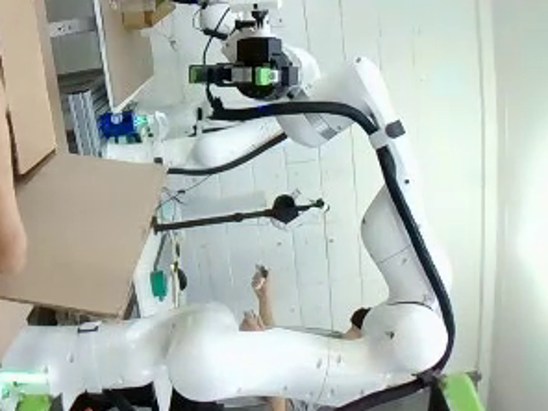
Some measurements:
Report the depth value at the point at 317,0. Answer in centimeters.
About 326.4 cm.

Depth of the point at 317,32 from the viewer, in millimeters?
About 3324 mm.

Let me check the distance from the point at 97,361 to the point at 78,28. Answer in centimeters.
About 137.7 cm.

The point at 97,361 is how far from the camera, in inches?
About 38.7 in.

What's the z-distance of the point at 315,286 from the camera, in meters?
About 3.873 m.

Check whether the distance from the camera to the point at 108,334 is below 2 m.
Yes.

